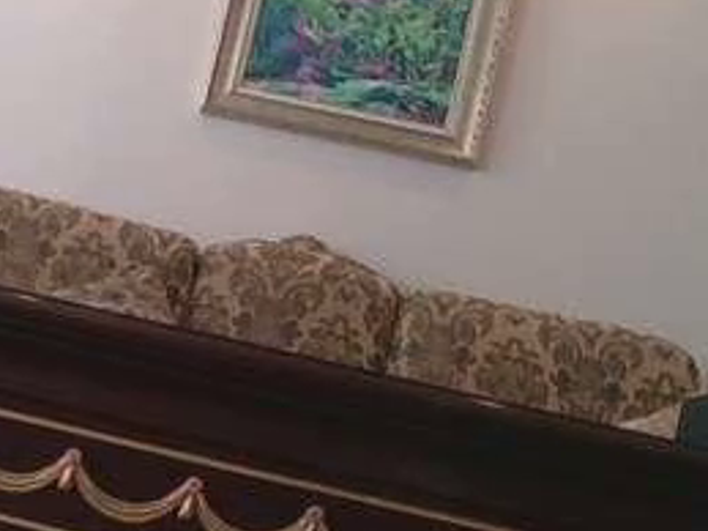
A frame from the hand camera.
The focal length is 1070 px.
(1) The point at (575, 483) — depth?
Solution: 0.95 m.
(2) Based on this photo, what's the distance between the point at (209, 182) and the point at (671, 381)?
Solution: 1.34 m.
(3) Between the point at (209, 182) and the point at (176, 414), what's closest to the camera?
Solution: The point at (176, 414).
